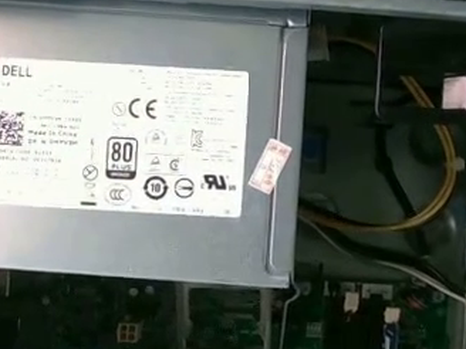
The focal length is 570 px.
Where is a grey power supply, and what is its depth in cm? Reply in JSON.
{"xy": [84, 145], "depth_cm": 16.2}
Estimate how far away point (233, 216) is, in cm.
16.3
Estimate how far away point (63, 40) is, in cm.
16.2
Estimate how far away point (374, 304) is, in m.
0.294
